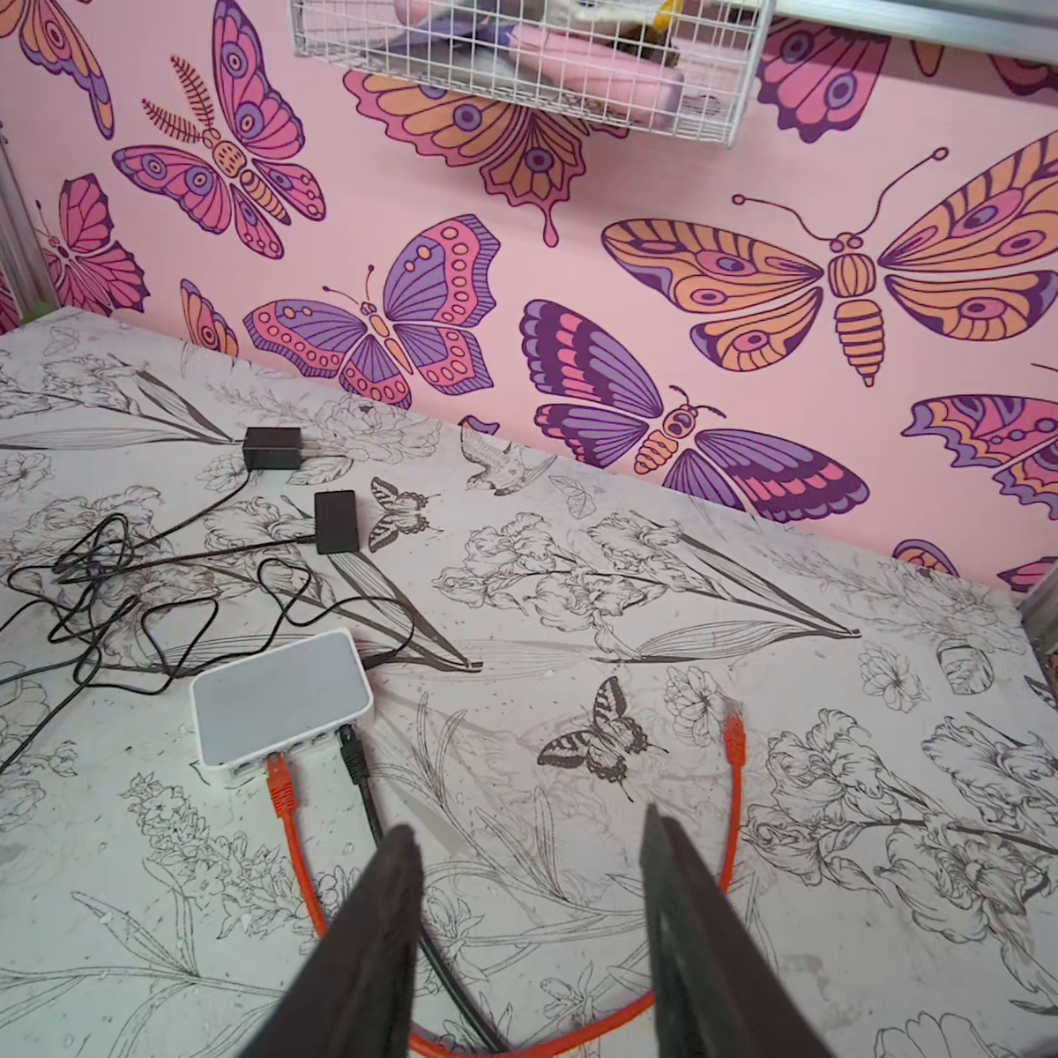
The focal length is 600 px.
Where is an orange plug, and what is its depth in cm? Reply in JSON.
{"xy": [279, 778], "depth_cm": 35.8}
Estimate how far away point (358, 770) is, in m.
0.367
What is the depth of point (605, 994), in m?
0.314
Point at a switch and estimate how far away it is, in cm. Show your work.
Position in the image: (279, 702)
Opposite edges: (258, 654), (292, 746)
Size in the image = √((292 − 258)² + (746 − 654)²) = 98 px
Real size ≈ 6.6 cm
Depth = focal length × real size / size in the image = 600 × 6.6 / 98 = 40.4 cm
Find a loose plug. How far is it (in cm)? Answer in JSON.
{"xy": [733, 733], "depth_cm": 42.6}
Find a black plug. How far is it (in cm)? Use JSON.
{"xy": [354, 746], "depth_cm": 37.4}
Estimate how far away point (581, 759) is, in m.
0.407
